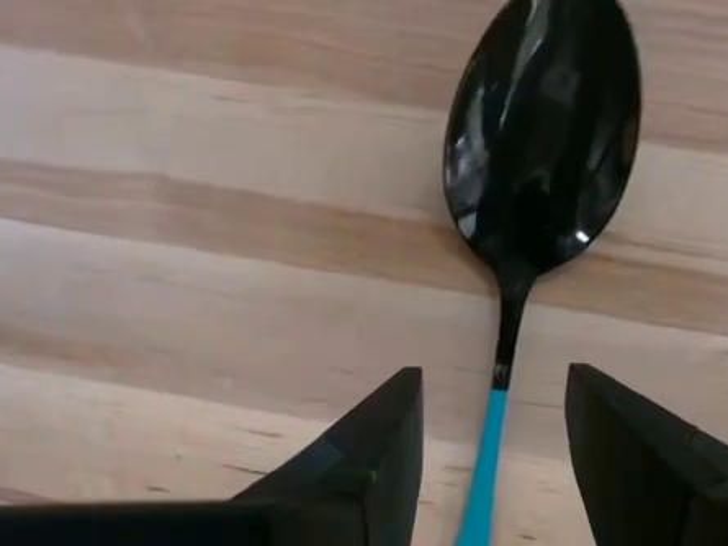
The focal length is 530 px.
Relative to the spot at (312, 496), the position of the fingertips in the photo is higher.
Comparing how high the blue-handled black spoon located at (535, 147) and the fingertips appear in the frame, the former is higher.
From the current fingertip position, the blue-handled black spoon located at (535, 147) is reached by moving 0.010 m to the right, 0.046 m up and 0.020 m forward.
